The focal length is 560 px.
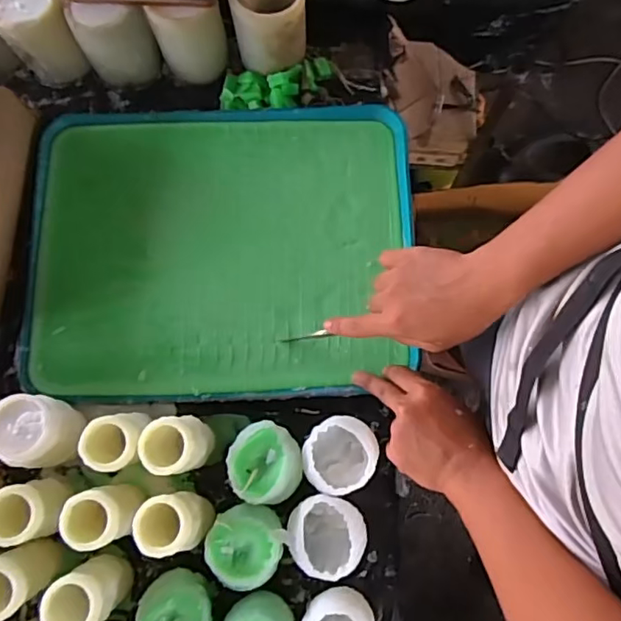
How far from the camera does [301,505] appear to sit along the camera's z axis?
54.9cm

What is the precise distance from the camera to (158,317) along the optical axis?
630 mm

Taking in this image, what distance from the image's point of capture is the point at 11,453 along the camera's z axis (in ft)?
1.70

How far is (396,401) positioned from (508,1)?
50.8 centimetres

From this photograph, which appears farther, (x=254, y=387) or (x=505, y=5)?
(x=505, y=5)

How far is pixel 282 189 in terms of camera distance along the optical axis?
0.66 metres

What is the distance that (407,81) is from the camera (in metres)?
1.00

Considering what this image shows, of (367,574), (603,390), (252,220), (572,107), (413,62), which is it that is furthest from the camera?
(572,107)

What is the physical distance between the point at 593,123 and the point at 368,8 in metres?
0.94

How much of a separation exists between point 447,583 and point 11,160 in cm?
108.3

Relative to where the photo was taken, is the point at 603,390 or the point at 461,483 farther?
the point at 461,483

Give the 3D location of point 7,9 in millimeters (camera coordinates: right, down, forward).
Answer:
(-325, -323, 600)

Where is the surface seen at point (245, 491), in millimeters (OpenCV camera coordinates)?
(-62, 174, 544)

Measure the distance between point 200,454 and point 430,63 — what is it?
32.69 inches

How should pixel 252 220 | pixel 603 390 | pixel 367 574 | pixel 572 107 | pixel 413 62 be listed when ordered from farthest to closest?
pixel 572 107
pixel 413 62
pixel 252 220
pixel 367 574
pixel 603 390

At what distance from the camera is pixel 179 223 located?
0.66m

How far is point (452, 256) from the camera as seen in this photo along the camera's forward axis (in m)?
0.50

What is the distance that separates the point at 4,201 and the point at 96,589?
0.42 meters

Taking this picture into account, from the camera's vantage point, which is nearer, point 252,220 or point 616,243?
point 616,243

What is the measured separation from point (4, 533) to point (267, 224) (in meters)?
0.40

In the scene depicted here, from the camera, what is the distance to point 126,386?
0.62 metres

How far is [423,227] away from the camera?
132.1 cm

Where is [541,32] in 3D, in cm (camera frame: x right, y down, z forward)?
(29.9, -36.1, 70.8)
